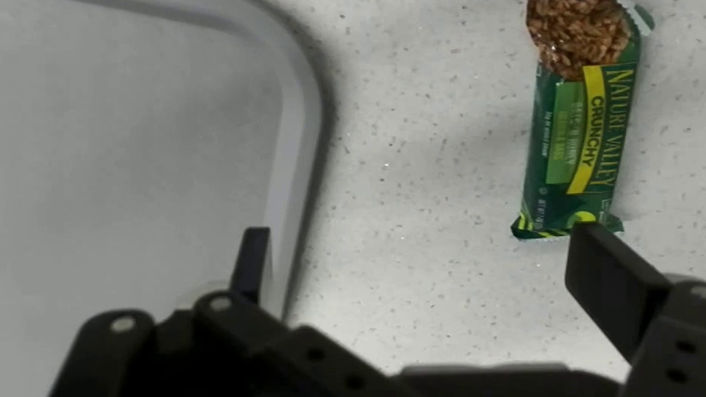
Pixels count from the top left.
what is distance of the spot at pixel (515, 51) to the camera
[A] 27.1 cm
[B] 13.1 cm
A
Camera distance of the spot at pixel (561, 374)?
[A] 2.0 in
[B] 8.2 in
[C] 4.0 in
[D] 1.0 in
C
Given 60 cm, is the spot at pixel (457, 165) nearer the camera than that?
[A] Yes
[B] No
A
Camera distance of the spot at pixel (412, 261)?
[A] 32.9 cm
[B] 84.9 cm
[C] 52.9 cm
A
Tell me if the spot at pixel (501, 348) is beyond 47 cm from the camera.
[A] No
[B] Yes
A
